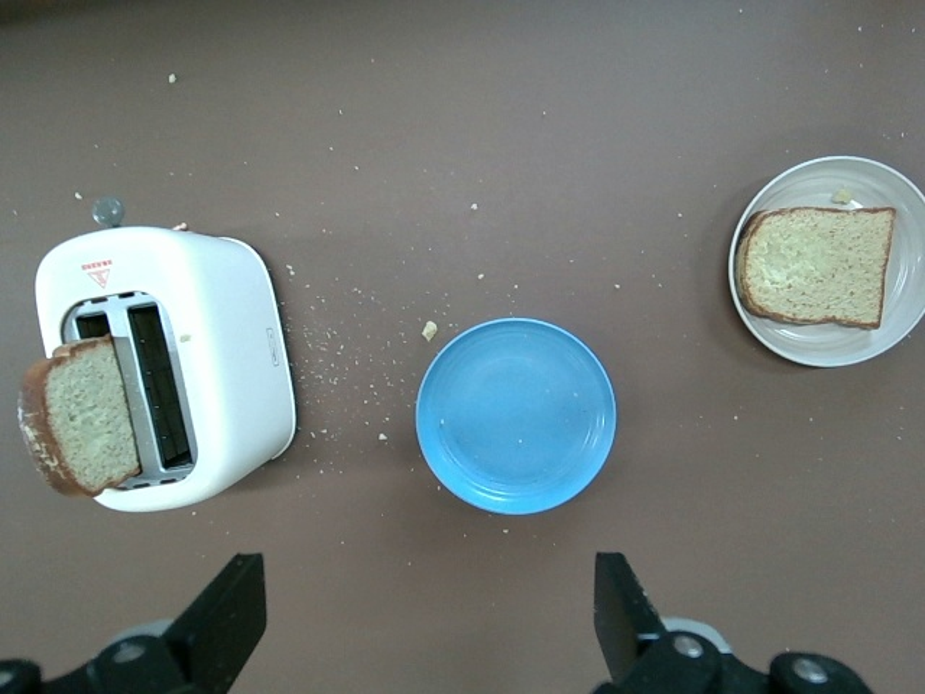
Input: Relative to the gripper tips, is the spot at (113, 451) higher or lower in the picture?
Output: Higher.
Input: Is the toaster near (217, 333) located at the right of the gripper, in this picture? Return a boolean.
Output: False
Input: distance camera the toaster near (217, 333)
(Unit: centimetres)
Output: 43.8cm.
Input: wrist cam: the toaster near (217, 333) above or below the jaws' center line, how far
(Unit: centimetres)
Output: 5.4cm up.
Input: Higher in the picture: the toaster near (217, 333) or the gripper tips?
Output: The toaster near (217, 333).
